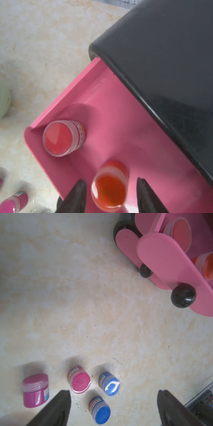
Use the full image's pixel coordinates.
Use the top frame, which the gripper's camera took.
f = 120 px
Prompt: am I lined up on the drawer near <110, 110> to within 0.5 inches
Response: Nope.

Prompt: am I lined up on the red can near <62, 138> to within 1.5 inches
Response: Nope.

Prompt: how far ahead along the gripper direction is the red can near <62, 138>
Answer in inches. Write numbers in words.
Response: One inch.

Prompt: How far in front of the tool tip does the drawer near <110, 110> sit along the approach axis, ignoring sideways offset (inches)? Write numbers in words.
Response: Three inches.

